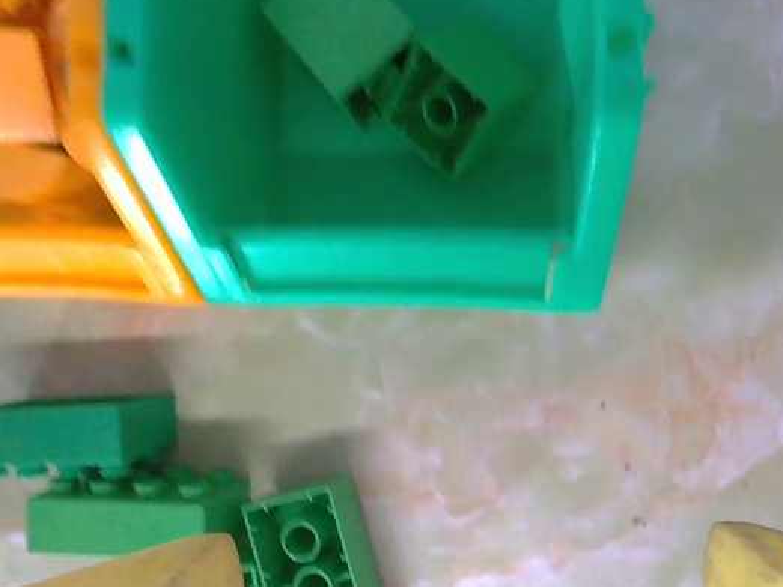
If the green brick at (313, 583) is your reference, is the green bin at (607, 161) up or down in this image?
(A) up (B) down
A
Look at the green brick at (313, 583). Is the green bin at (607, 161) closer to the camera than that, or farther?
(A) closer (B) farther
A
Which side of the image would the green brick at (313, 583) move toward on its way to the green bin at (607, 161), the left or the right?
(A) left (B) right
B
